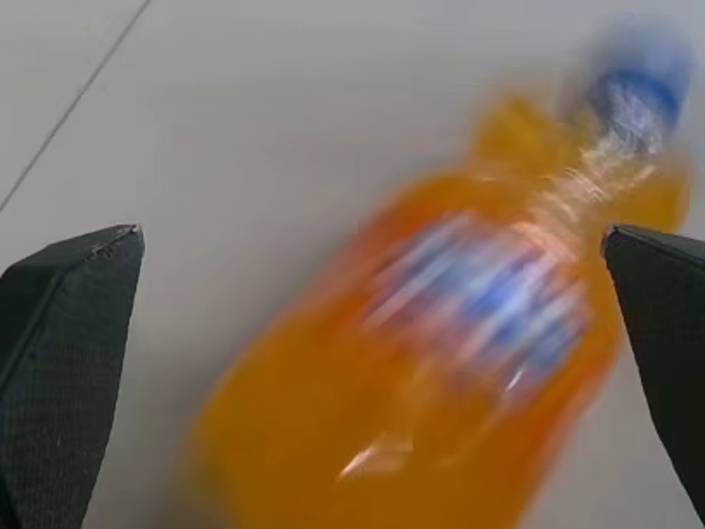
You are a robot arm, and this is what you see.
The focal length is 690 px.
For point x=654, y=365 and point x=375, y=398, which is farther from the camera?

Point x=375, y=398, by depth.

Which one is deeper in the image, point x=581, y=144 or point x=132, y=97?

That's point x=132, y=97.

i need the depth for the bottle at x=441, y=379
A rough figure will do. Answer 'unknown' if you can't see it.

5 in from the camera.

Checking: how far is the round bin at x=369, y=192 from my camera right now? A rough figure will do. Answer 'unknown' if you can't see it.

unknown

